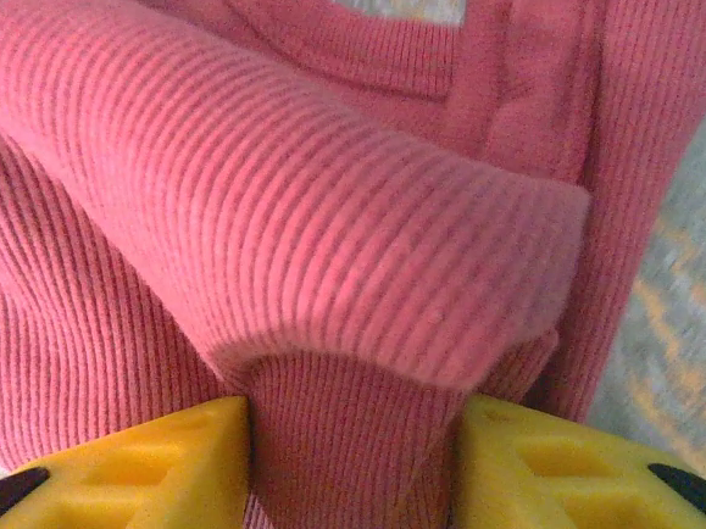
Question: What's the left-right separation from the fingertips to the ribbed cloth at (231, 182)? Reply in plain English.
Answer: 1.7 centimetres to the left or so.

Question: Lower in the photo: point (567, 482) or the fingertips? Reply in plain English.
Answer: In the photo, point (567, 482) appears lower than the fingertips.

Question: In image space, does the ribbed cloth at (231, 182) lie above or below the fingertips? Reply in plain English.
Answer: In the photo, the ribbed cloth at (231, 182) is above the fingertips.

